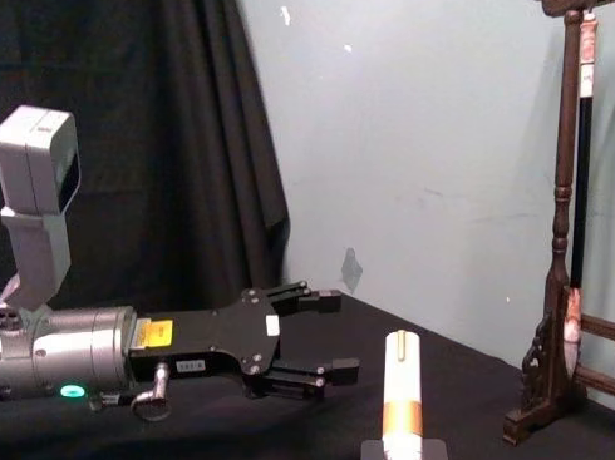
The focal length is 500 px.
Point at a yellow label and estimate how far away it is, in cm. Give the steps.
Position in the image: (167, 332)
Opposite edges: (136, 333), (172, 333)
Apparent span = 172 - 136 = 36 px
Actual span ≈ 2.3 cm
Distance from the camera = focal length * actual span / apparent span = 500 * 2.3 / 36 = 31.9 cm
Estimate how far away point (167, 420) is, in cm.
48.1
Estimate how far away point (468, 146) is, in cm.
53.5
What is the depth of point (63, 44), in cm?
75.8
